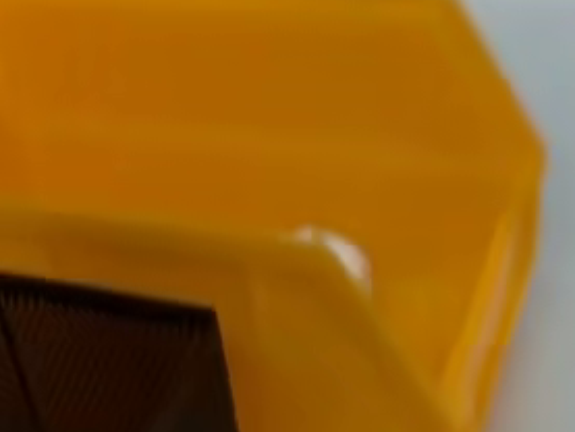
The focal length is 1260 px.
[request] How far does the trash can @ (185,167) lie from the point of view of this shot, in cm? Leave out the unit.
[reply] 48.8
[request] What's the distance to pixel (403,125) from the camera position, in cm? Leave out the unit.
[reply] 45.2
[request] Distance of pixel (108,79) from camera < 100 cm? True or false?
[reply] True
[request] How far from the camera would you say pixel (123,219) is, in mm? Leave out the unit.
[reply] 346
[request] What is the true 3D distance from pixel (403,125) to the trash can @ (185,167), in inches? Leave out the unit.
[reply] 3.5
